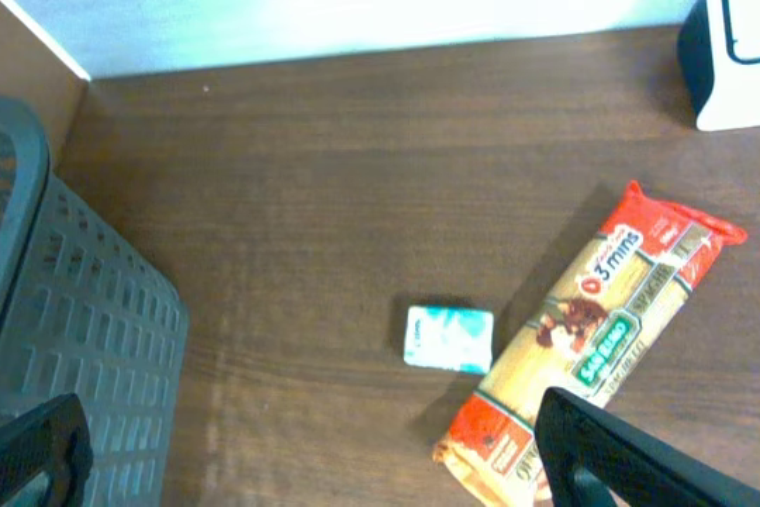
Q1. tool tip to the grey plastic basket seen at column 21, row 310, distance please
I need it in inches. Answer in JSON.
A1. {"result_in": 8.8}

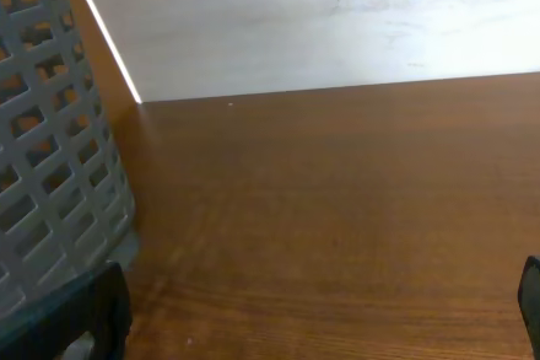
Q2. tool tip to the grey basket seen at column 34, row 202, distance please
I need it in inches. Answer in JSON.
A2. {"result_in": 10.2}

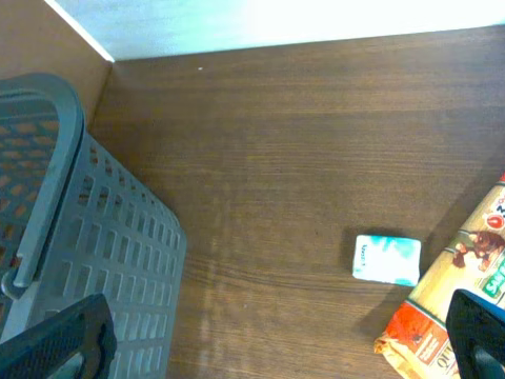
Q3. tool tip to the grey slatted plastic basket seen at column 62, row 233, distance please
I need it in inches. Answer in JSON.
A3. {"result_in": 8.7}

